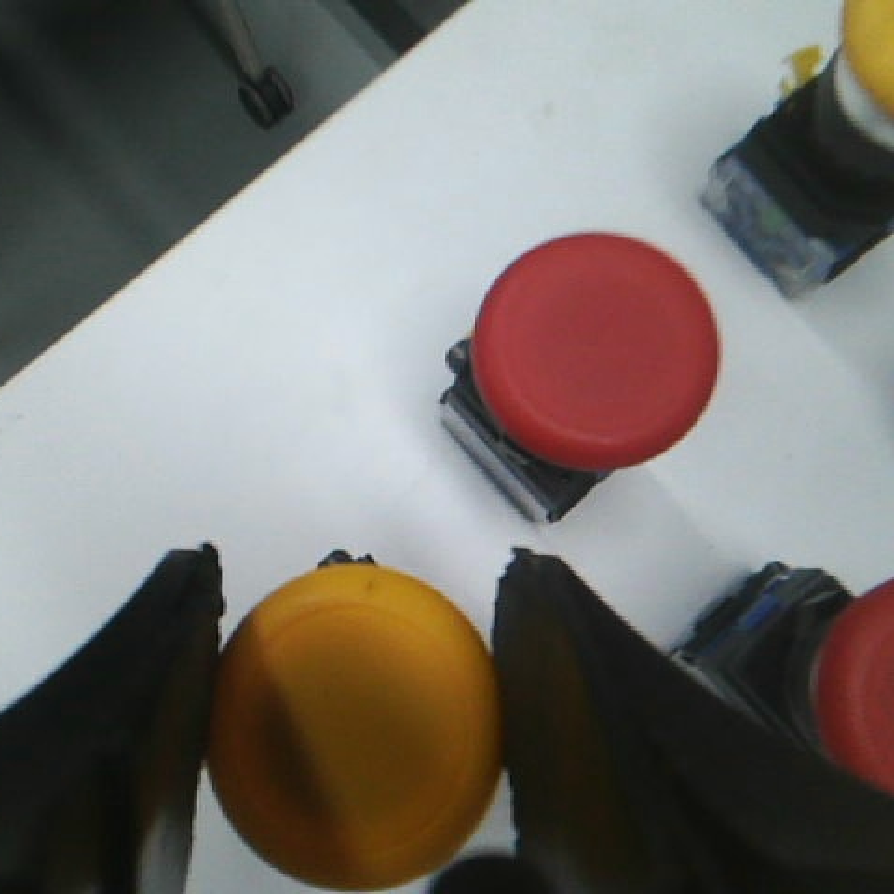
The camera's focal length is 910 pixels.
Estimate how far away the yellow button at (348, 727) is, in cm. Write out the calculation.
Physical size ≈ 3.4 cm
Opposite edges: (211, 727), (498, 727)
Size in pixels = 498 - 211 = 287 px
Depth = focal length × physical size / size in pixels = 910 × 3.4 / 287 = 10.8 cm
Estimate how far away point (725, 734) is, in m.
0.078
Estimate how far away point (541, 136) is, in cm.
25.6
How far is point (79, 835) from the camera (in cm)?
6.8
